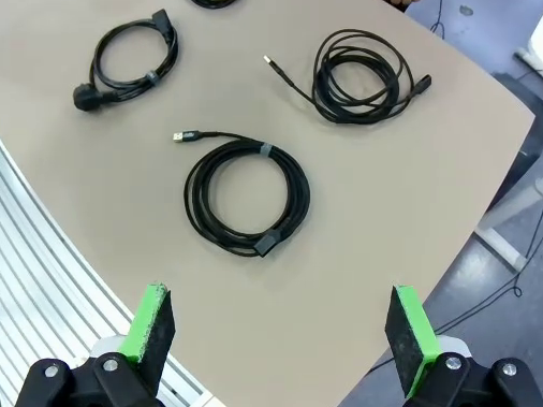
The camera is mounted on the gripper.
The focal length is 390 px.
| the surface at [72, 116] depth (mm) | 518 |
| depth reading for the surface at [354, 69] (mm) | 528 |
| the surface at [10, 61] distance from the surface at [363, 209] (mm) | 653 |
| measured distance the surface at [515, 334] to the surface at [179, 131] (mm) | 1392 |
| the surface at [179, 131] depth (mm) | 504 |
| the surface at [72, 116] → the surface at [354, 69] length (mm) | 423 |
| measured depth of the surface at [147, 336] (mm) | 108 |
